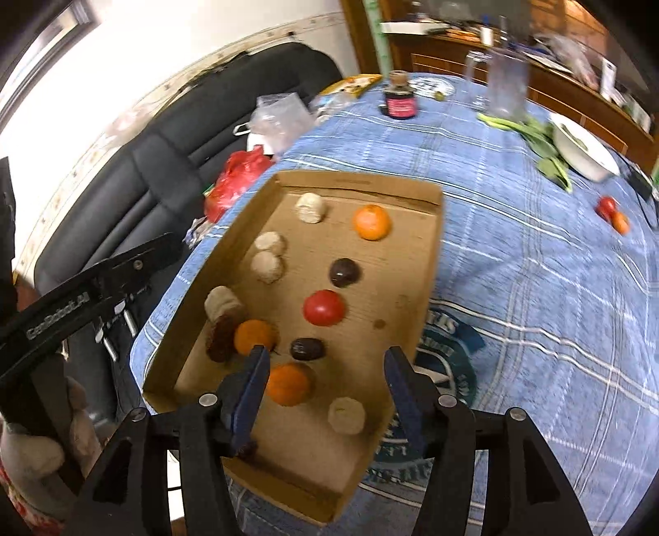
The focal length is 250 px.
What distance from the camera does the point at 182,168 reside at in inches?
31.77

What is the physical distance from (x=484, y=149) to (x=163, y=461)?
17.72 inches

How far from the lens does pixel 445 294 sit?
0.663 feet

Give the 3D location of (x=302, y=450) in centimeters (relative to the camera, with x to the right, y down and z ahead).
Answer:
(-1.8, 13.1, 16.7)

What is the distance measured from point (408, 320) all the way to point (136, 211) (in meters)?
1.048

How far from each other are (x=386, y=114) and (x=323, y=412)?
1.509 feet

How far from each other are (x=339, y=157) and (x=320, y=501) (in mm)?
388

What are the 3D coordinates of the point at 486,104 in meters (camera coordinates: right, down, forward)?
(0.293, -0.328, 0.300)

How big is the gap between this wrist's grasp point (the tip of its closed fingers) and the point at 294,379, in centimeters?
6.2

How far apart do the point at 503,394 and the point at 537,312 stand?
0.084 metres

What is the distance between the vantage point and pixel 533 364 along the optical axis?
0.500ft

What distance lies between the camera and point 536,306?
174 millimetres

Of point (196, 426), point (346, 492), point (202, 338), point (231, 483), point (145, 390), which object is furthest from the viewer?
point (202, 338)

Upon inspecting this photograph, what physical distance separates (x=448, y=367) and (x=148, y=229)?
1.072 m

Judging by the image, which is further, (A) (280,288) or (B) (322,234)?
(B) (322,234)

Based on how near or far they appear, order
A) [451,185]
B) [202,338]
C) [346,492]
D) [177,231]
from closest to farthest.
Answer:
1. [346,492]
2. [202,338]
3. [451,185]
4. [177,231]

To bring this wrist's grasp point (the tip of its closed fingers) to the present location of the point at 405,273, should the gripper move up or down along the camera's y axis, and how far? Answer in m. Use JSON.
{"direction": "up", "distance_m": 0.047}

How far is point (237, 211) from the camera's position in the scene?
32.0 cm

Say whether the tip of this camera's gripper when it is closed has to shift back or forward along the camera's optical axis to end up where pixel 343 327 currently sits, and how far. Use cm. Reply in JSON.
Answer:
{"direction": "forward", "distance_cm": 8.2}

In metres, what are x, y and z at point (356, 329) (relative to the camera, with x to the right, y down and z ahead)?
(0.026, 0.037, 0.208)

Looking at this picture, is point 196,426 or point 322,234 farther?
point 322,234

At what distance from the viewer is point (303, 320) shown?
8.72 inches

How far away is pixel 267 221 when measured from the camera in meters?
0.301

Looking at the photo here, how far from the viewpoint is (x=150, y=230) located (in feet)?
2.698

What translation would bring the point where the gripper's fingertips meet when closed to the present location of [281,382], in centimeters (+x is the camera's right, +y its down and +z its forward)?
(-3.3, 3.5, 4.5)

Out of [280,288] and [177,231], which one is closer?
[280,288]

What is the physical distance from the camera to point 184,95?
74.1 cm
